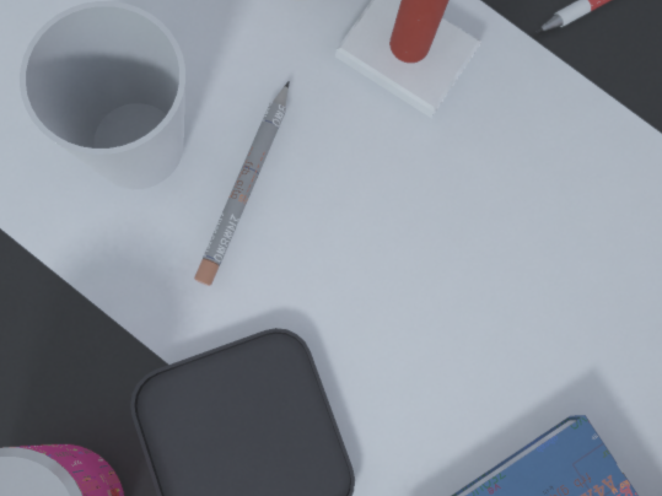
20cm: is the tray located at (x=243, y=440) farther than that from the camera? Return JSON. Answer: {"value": true}
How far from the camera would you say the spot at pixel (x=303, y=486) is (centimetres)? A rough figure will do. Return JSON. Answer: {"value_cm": 52}
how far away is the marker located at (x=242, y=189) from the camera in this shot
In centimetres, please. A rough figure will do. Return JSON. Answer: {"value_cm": 54}
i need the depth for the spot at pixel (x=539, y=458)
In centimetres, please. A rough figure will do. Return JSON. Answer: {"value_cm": 50}
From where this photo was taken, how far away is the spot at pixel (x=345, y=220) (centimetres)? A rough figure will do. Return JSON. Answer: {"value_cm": 55}
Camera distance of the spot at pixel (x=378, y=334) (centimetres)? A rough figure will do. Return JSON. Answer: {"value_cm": 54}
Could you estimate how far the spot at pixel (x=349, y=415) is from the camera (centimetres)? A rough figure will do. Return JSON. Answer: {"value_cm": 53}
